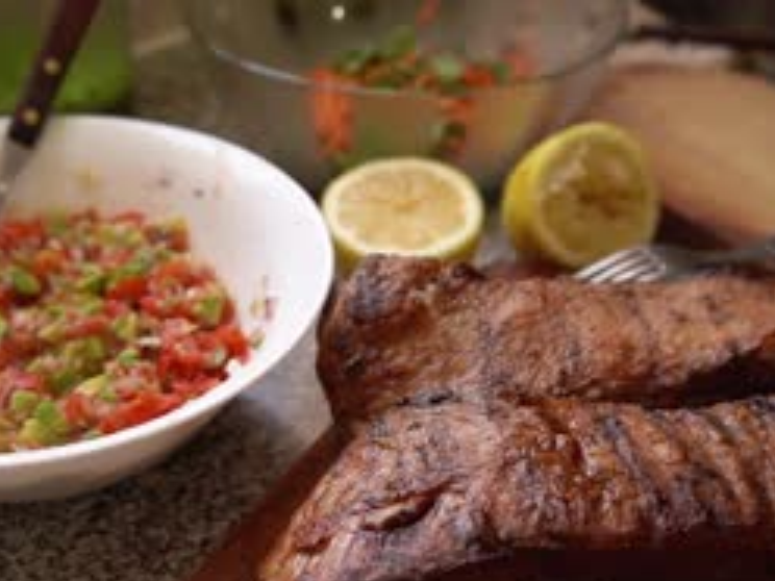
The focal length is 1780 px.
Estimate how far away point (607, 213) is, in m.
0.778
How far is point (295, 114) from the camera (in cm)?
81.2
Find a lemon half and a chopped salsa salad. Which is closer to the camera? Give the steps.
Lemon half: at (404, 210), depth ≈ 76.8 cm
Chopped salsa salad: at (10, 335), depth ≈ 69.1 cm
Compare the depths: 69.1 < 76.8
Answer: chopped salsa salad
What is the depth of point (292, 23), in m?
0.872
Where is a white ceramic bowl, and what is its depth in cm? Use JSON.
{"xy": [60, 173], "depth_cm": 75.4}
